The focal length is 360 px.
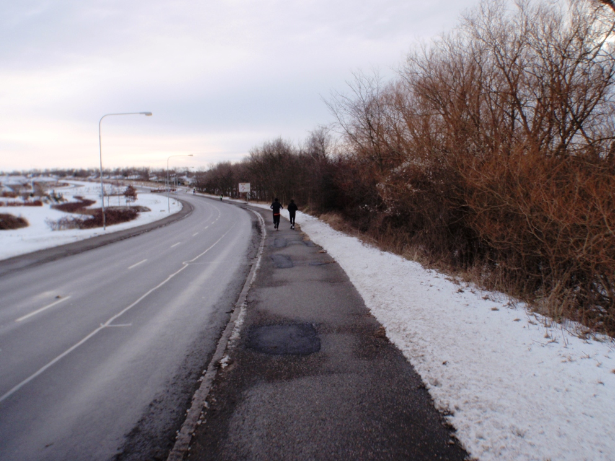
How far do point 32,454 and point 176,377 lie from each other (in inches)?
64.4

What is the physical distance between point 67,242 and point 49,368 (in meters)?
16.6

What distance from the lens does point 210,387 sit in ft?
14.2

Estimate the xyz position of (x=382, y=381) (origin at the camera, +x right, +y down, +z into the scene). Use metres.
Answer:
(0.90, 1.84, 4.36)

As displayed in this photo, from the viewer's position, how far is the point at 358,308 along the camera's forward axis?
7.23 meters

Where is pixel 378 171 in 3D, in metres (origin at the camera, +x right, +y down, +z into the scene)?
(3.23, -2.69, 16.34)

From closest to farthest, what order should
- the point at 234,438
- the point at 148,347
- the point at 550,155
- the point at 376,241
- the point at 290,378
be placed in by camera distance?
the point at 234,438, the point at 290,378, the point at 148,347, the point at 550,155, the point at 376,241

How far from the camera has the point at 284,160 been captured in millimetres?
56469

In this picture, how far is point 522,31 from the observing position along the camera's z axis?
36.1 ft

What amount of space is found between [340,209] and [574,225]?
21.1 m

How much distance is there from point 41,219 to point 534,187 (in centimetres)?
4586

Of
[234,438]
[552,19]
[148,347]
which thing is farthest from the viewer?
[552,19]

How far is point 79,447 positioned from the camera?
3.35 m

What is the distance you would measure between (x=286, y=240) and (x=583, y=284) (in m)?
13.5

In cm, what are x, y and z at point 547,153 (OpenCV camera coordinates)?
(583, -188, 875)

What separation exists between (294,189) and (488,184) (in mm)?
46542

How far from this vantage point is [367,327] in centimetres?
619

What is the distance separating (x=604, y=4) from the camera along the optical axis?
986 centimetres

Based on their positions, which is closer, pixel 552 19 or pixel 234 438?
pixel 234 438

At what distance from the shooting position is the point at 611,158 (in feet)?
23.9

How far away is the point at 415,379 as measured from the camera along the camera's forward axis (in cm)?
437

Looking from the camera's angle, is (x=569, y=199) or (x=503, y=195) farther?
(x=503, y=195)

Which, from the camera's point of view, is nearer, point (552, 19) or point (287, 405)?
point (287, 405)
